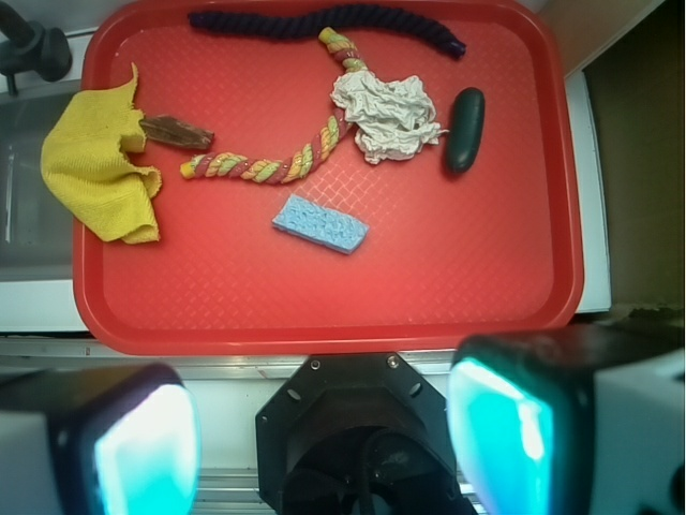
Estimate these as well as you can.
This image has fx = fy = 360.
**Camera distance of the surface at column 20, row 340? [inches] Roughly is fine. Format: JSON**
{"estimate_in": 11}

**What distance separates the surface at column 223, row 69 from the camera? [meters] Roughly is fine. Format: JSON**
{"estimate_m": 0.29}

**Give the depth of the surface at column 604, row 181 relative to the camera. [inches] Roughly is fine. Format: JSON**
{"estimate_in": 12}

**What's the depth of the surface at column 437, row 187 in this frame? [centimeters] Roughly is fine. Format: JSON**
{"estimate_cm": 29}

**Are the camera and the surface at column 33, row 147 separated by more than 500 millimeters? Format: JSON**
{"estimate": false}

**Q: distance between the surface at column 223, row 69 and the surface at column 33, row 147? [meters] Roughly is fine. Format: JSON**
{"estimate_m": 0.18}

